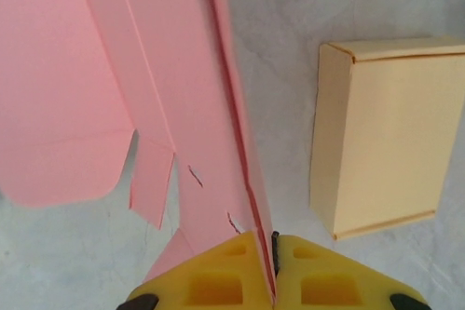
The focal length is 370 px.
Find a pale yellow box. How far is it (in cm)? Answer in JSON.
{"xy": [392, 96], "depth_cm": 25.5}
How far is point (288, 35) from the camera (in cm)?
25.9
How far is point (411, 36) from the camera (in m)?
0.292
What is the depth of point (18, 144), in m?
0.212
